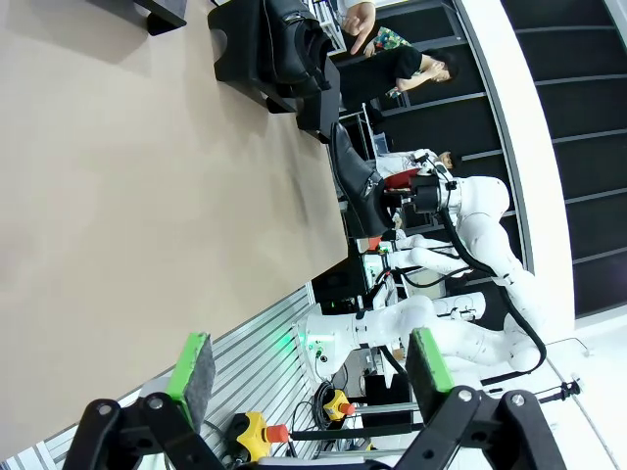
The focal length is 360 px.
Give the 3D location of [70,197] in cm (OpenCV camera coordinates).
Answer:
(-21.2, -3.8, 25.8)

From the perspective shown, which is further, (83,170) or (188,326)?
(188,326)

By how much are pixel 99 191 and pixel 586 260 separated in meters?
5.30

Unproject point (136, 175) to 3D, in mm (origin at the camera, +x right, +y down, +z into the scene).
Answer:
(-190, -70, 346)

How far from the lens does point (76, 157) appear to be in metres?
0.27

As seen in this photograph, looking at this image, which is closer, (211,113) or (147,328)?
(147,328)

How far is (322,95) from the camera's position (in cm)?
92.8

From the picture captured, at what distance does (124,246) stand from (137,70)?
216 millimetres

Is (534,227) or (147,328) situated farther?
(534,227)

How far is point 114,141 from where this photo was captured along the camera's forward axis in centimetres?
31.8

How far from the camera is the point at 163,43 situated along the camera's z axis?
40.9 cm

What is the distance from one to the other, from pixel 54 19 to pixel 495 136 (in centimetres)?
511.6

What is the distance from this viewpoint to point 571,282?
392.2 cm

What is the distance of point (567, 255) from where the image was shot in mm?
3916

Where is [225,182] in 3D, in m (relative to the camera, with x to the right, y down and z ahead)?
(-0.133, -0.088, 0.526)

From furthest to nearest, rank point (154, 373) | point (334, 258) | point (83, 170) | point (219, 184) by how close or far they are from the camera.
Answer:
1. point (334, 258)
2. point (219, 184)
3. point (154, 373)
4. point (83, 170)

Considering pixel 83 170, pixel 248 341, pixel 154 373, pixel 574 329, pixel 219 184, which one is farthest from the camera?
pixel 574 329

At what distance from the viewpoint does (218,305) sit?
0.45 metres

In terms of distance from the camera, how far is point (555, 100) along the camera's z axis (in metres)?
3.70

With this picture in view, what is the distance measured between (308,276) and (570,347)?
462.6cm

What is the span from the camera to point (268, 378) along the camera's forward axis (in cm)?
80.3

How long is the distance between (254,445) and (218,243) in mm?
382

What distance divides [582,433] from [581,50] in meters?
4.71
